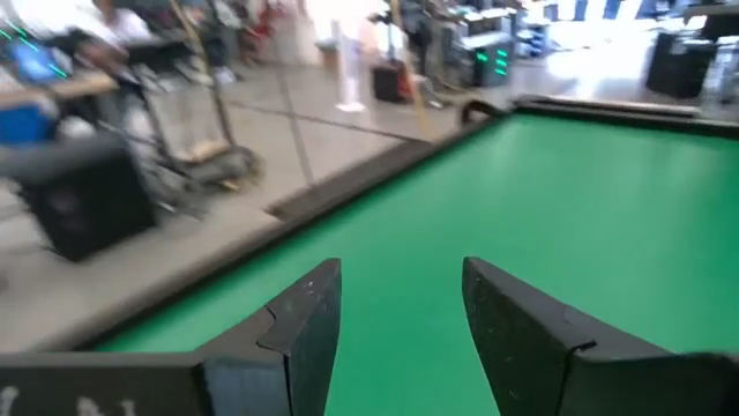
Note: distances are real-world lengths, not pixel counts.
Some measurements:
What is the distance between the spot at <64, 168> and the spot at <96, 272>, measured point to point? A rough figure will do. Reply in plain English. It comes to 53 cm.
What is the distance between the spot at <186, 45> and the spot at <50, 108>, measured point to point? A rough figure will do. Reply in plain English. It comes to 85 cm.
What is the distance between the spot at <510, 371> and the spot at <610, 24>, measured point to point? A rough figure will do. Reply in plain English. It comes to 573 cm.
From the camera's viewpoint, is the spot at <610, 24> closer in than the spot at <510, 371>? Answer yes or no. No.
